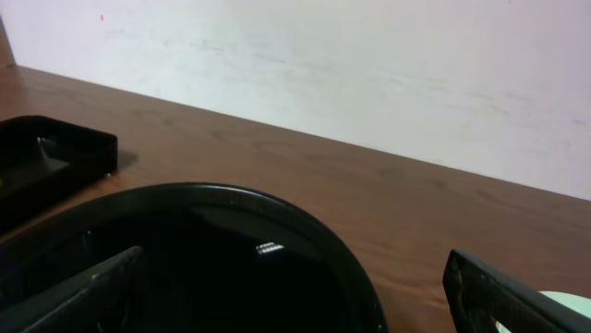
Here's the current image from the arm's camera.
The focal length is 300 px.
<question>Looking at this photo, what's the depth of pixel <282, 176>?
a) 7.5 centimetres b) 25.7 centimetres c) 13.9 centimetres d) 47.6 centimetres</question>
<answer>d</answer>
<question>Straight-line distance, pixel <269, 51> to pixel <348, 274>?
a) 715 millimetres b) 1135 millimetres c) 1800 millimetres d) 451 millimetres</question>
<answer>d</answer>
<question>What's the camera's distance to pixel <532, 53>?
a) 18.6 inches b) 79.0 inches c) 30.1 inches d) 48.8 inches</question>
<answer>a</answer>
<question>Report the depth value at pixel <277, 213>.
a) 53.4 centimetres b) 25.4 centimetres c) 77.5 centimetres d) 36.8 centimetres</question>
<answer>d</answer>
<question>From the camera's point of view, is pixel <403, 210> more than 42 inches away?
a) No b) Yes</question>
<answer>a</answer>
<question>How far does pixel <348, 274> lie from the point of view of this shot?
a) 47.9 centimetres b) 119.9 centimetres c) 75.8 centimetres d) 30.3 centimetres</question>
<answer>d</answer>
